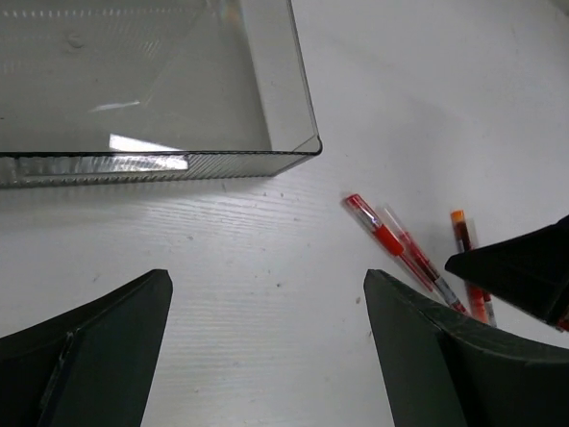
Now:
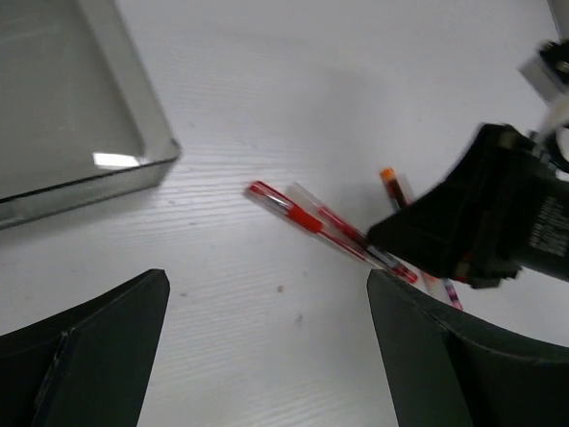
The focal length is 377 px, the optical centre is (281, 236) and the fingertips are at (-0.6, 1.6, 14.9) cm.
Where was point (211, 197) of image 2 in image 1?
[315, 199]
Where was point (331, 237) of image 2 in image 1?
[407, 262]
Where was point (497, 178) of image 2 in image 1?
out of view
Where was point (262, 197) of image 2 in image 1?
[357, 210]
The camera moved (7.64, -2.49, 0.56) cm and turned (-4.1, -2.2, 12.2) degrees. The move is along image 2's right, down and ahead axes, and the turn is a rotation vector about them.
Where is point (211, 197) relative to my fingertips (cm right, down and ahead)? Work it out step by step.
Same point in image 1: (315, 199)
Lens distortion: small
Corrected for the turn = (315, 199) rotated by (4.1, 2.2, -12.2) degrees = (318, 164)
Shift in x = 318 - 211 = 107 px
Pixels from centre = 318 - 281 = 37 px
Depth = (focal length · move right - pixels from centre · move ahead) / shift = (377 · 7.64 - 37 · 0.56) / 107 = (2880.28 - 20.72) / 107 = 2859.56 / 107 = 26.7 cm
Right of the camera = (x - centre x) · depth / focal length = (211 - 281) · 26.7 / 377 = -5.0 cm
Down from the camera = (y - centre y) · depth / focal length = (197 - 236) · 26.7 / 377 = -2.8 cm
Offset = (right, down, depth) - fingertips = (-5.0, -2.8, 26.7) - (-0.6, 1.6, 14.9) = (-4.4, -4.4, 11.8) cm
Between the fingers? no
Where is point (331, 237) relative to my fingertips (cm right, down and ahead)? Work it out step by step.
Same point in image 1: (407, 262)
Lens distortion: small
Corrected for the turn = (407, 262) rotated by (4.1, 2.2, -12.2) degrees = (423, 206)
Shift in x = 423 - 331 = 92 px
Pixels from centre = 423 - 281 = 142 px
Depth = (focal length · move right - pixels from centre · move ahead) / shift = (377 · 7.64 - 142 · 0.56) / 92 = (2880.28 - 79.52) / 92 = 2800.76 / 92 = 30.4 cm
Right of the camera = (x - centre x) · depth / focal length = (331 - 281) · 30.4 / 377 = 4.0 cm
Down from the camera = (y - centre y) · depth / focal length = (237 - 236) · 30.4 / 377 = 0.1 cm
Offset = (right, down, depth) - fingertips = (4.0, 0.1, 30.4) - (-0.6, 1.6, 14.9) = (4.6, -1.5, 15.5) cm
Between the fingers? no
